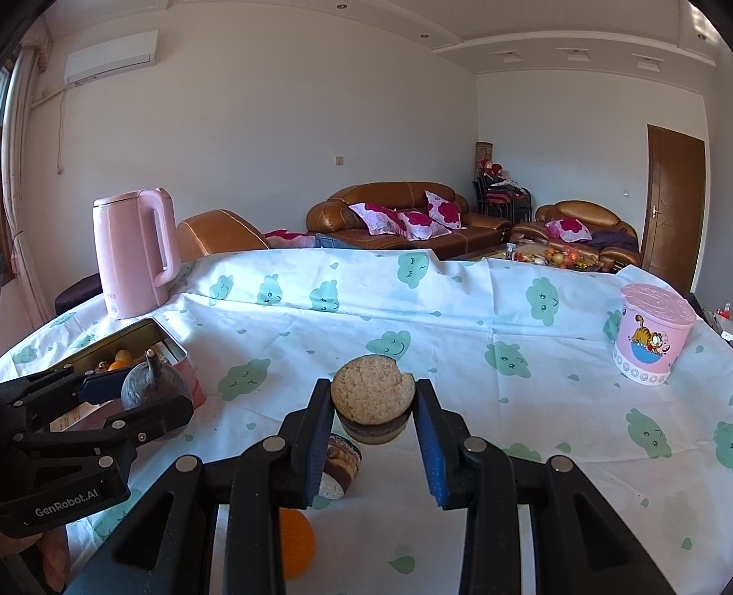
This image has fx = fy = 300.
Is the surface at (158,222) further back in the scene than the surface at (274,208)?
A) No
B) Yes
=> A)
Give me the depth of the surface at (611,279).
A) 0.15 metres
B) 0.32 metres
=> B)
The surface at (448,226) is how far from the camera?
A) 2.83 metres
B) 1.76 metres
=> A)
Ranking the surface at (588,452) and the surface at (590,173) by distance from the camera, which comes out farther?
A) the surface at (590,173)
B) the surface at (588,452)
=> A)
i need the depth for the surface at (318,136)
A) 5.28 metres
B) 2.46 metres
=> B)
